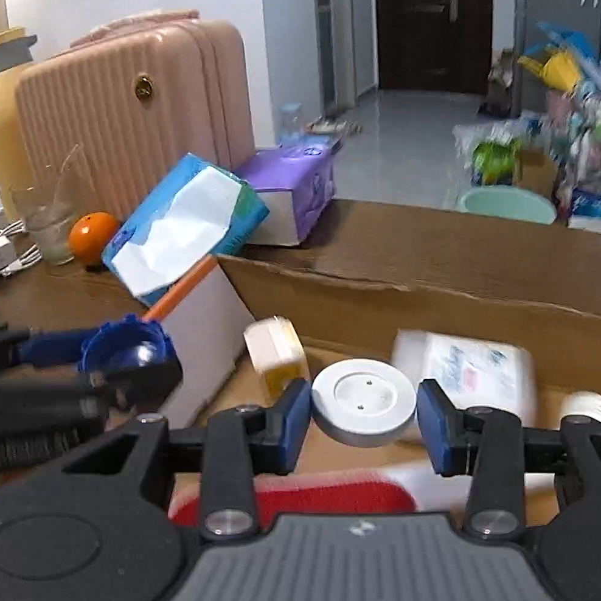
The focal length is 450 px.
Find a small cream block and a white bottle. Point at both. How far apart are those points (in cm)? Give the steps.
Small cream block: pixel (275, 352), depth ~ 27.6 cm
White bottle: pixel (472, 370), depth ~ 25.2 cm
Gap across the image ~ 11.8 cm
Depth gap = 27.6 - 25.2 = 2.4 cm
Total distance = sqrt(gap across the image**2 + depth gap**2) = sqrt(11.8**2 + 2.4**2) = 12.0 cm
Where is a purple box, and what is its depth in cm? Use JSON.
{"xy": [293, 185], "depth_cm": 42.9}
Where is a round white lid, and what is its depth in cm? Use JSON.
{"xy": [364, 401], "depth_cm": 14.4}
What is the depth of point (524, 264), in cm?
42.4
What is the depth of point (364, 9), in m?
3.82
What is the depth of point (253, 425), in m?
0.10
